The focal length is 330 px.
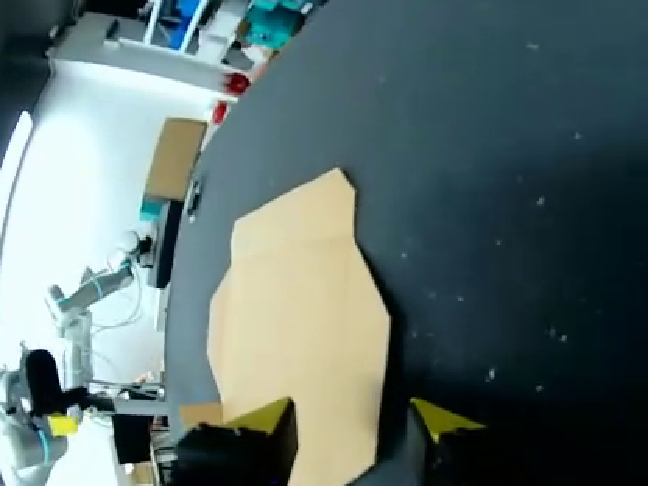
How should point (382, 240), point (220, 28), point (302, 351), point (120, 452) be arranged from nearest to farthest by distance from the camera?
point (382, 240), point (302, 351), point (120, 452), point (220, 28)

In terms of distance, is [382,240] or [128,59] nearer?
[382,240]

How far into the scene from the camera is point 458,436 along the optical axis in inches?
2.64

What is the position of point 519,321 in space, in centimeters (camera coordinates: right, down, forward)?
(5.9, 2.3, 8.4)

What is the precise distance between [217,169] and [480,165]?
482mm

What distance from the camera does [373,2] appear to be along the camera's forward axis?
8.16 inches

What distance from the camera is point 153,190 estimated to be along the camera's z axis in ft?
4.020

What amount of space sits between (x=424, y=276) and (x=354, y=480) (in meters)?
0.101

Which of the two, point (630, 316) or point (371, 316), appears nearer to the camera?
point (630, 316)

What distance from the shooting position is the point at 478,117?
0.366ft

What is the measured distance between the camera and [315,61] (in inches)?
10.48

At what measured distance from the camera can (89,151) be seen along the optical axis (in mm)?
2598

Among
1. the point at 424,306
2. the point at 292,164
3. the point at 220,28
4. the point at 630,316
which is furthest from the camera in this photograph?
the point at 220,28

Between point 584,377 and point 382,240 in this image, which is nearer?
point 584,377

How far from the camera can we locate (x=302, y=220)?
209 mm

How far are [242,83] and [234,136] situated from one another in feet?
10.804

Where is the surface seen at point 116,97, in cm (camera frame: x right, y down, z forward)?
(-224.2, -161.2, 273.3)

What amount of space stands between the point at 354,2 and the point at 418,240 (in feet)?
0.808

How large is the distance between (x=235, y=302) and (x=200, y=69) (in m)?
3.579

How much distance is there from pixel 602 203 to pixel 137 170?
352.8 centimetres

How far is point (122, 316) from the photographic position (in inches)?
100.94

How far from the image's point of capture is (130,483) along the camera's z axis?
2.270 m

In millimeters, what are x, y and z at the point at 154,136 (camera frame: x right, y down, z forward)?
(-1787, -1157, 2993)
